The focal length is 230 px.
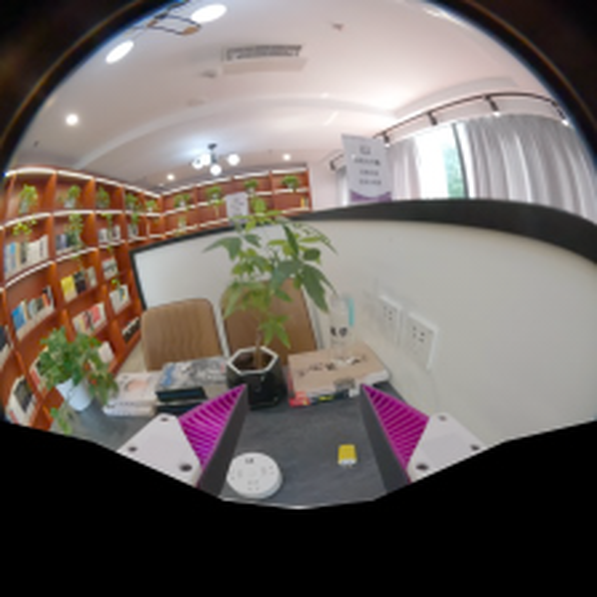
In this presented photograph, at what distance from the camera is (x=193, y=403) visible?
0.503 m

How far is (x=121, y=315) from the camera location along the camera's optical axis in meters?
2.482

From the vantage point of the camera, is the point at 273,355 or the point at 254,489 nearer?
the point at 254,489

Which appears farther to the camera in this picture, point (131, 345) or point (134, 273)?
point (131, 345)

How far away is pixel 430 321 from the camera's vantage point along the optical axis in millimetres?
375

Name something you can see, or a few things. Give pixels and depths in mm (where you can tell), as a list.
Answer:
- chair (182, 329): 982 mm
- black pot (257, 369): 532 mm
- flat box (329, 369): 580 mm
- small yellow block (345, 454): 357 mm
- smaller plant (75, 361)
- dark table (302, 481): 325 mm

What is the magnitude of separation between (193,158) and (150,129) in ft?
4.470

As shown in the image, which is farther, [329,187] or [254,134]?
[329,187]

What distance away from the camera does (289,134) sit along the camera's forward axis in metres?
2.451

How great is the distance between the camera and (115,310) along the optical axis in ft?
7.408

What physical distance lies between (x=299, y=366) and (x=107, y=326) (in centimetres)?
264.5

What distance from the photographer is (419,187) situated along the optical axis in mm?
2193

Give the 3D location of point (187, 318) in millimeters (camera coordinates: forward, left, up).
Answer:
(984, 509, -95)

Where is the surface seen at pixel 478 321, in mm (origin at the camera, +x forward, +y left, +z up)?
(258, -257, -33)

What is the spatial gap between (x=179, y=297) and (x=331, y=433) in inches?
55.76

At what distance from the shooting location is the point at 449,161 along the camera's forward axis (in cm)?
162.8

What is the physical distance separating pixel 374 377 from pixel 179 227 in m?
4.858

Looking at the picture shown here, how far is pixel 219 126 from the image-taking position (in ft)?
5.974
